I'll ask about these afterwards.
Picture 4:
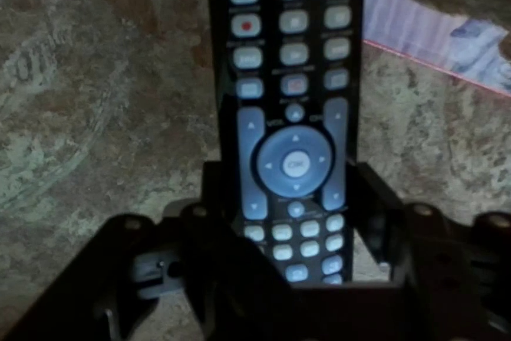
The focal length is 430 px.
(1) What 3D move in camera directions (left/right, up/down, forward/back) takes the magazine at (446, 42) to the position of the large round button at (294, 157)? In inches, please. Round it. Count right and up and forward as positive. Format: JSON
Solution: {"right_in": -3, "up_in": -2, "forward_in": -2}
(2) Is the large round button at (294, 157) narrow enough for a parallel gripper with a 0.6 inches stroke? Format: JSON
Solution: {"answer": false}
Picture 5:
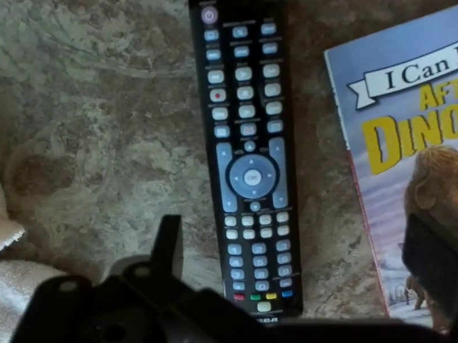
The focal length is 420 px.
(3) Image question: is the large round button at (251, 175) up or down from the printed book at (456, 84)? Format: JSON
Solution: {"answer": "down"}
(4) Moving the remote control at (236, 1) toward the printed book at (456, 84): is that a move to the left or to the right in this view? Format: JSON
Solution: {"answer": "right"}
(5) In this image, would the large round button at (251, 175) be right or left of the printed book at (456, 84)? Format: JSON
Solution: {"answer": "left"}
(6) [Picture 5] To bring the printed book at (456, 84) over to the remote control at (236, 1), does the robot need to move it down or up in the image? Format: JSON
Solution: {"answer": "up"}
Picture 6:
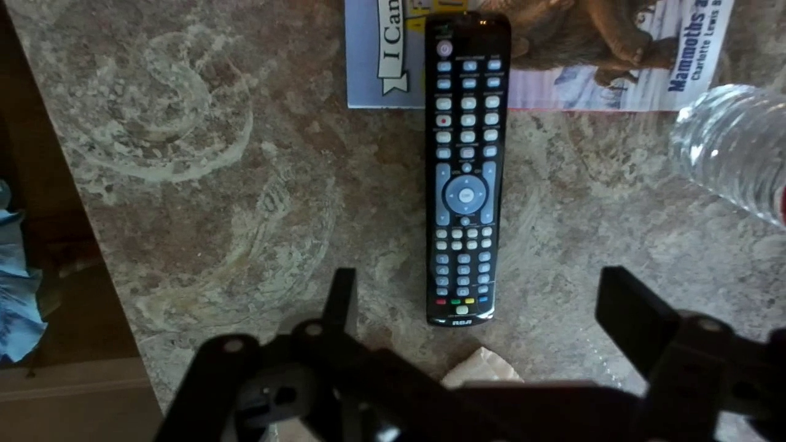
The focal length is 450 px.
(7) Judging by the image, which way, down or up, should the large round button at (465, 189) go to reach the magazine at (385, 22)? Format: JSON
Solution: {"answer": "up"}
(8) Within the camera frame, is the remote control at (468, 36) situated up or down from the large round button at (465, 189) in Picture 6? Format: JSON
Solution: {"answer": "up"}
